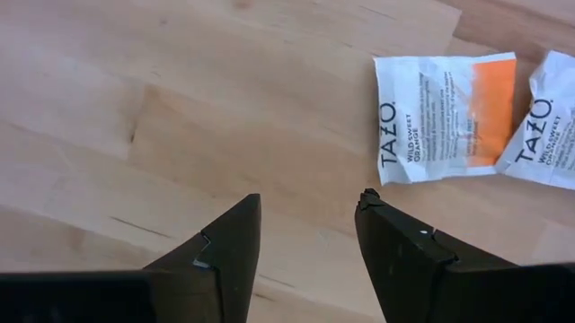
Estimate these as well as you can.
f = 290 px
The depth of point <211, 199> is 17.7 cm.
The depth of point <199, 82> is 16.5 cm.
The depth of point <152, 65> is 16.3 cm.
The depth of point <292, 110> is 16.9 cm.
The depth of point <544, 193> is 18.2 cm.
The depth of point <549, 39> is 16.4 cm.
